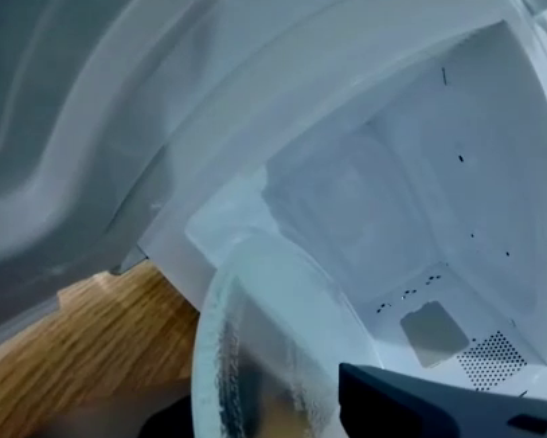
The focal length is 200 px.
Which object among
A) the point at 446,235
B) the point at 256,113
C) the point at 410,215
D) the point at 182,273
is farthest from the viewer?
the point at 410,215

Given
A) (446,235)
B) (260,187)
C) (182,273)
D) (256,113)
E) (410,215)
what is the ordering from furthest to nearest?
(410,215) → (446,235) → (260,187) → (182,273) → (256,113)

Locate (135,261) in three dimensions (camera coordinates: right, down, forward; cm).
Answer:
(-6.5, 1.7, 8.5)

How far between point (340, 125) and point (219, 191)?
222mm

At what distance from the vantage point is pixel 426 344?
0.184 m

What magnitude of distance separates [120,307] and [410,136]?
0.303 m

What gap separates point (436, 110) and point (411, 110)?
1.31 inches

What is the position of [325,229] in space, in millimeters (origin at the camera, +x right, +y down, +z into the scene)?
(86, 15, 326)

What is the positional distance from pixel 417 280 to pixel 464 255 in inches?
3.92

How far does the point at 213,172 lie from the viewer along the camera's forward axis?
0.072m

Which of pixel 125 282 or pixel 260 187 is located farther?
pixel 260 187

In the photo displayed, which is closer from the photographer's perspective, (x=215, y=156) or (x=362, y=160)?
(x=215, y=156)

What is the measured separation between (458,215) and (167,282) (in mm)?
315

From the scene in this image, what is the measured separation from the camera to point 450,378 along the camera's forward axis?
0.126m

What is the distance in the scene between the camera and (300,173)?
30.5 centimetres

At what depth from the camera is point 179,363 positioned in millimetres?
82

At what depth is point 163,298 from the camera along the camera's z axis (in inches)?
4.03

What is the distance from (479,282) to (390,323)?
14.7 cm

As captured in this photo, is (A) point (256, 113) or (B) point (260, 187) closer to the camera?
(A) point (256, 113)

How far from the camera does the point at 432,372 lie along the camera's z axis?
146mm

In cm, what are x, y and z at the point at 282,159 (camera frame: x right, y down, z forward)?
(1.0, -7.1, 24.3)

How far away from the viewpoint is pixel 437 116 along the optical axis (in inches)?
5.70

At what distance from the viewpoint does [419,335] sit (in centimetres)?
20.3
